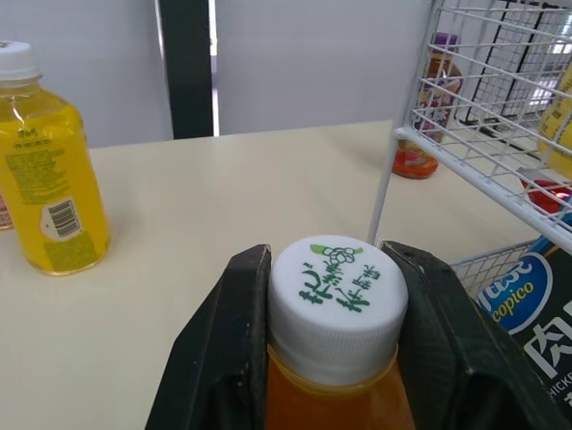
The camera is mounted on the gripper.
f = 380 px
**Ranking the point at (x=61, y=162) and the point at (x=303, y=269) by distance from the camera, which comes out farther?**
the point at (x=61, y=162)

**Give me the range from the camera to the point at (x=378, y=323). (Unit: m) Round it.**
roughly 0.07 m

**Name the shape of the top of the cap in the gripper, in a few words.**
Round, like a disc

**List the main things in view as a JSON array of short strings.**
["bottle with a white cap in the gripper", "black gripper fingers", "yellow bottle", "white wire rack", "dark package with a blue oval logo", "cream tabletop"]

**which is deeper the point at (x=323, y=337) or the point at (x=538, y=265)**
the point at (x=538, y=265)

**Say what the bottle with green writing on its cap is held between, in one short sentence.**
The bottle is held between two black gripper fingers.

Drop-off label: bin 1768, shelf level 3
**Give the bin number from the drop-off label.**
Bin 1768

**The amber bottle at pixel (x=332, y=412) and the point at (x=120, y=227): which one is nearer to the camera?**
the amber bottle at pixel (x=332, y=412)

